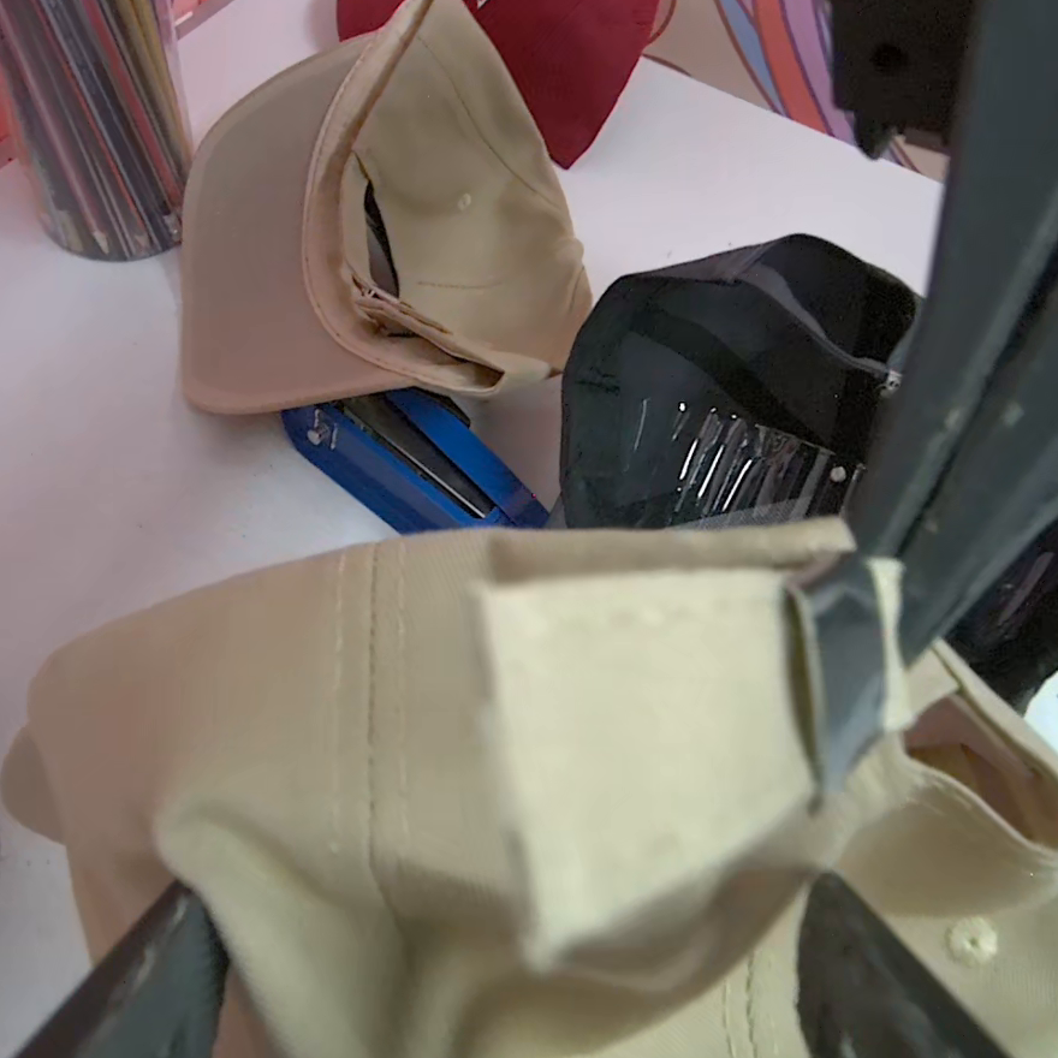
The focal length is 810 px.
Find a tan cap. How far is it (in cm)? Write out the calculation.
Location: (397, 126)
Edges: (184, 209), (558, 179)
Apparent span = √((558 − 184)² + (209 − 179)²) = 375 px
Real span ≈ 20.1 cm
Depth = focal length × real span ÷ apparent span = 810 × 20.1 ÷ 375 = 43.4 cm
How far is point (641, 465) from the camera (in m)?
0.362
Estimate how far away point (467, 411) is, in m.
0.415
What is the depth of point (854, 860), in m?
0.144
